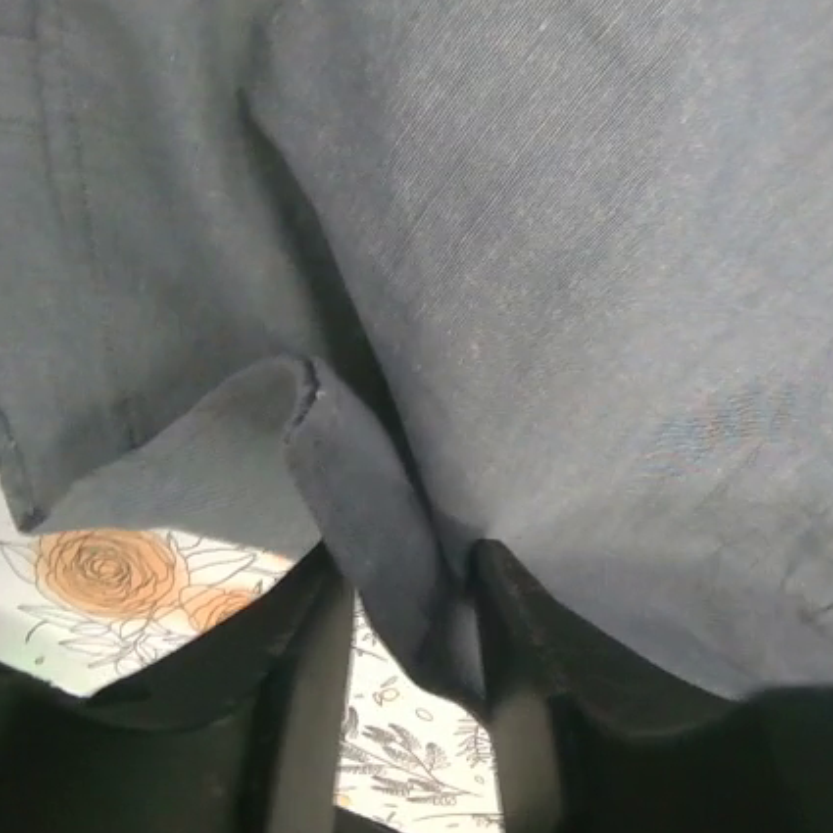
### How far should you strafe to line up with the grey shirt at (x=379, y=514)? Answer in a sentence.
The left/right displacement of the grey shirt at (x=379, y=514) relative to the tool tip is 0.6 cm left.

